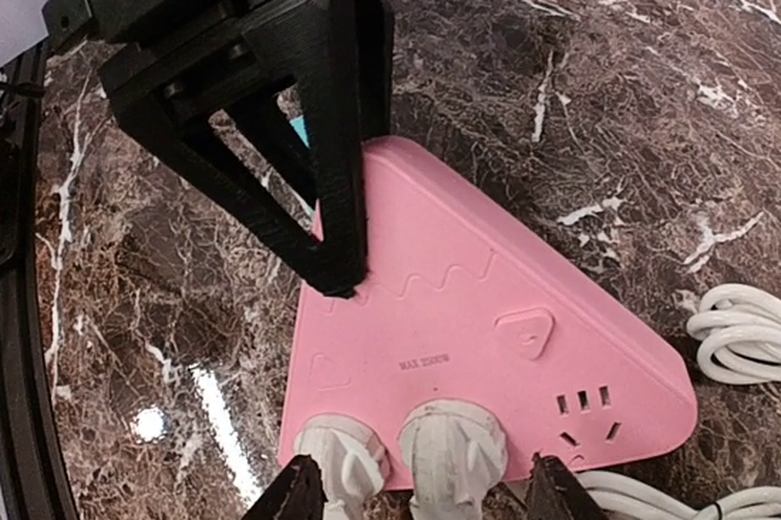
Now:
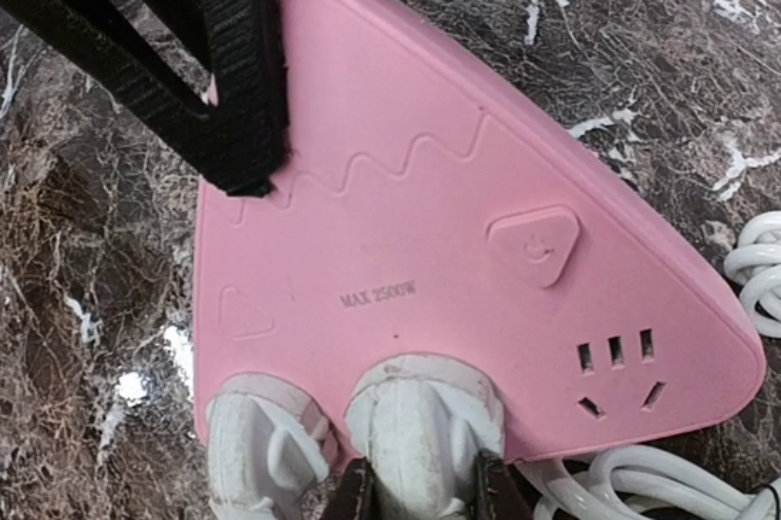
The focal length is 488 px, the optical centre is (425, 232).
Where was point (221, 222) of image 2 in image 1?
[316, 311]
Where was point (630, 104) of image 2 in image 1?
[618, 192]
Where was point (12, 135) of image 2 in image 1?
[84, 198]
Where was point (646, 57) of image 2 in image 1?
[634, 149]
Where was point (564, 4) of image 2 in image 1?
[566, 102]
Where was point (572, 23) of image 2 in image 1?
[572, 120]
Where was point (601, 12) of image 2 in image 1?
[597, 108]
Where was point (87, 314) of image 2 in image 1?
[168, 360]
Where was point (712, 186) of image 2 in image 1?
[683, 261]
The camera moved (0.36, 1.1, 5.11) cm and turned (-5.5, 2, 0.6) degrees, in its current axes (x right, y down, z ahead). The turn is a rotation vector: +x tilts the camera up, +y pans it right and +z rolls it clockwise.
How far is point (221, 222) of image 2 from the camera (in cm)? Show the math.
Same point in image 1: (316, 311)
Lens distortion: too large to triangulate
Estimated depth ≈ 9.2 cm
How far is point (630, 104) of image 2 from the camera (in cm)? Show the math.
Same point in image 1: (618, 192)
Lens distortion: too large to triangulate
Estimated depth ≈ 20.2 cm
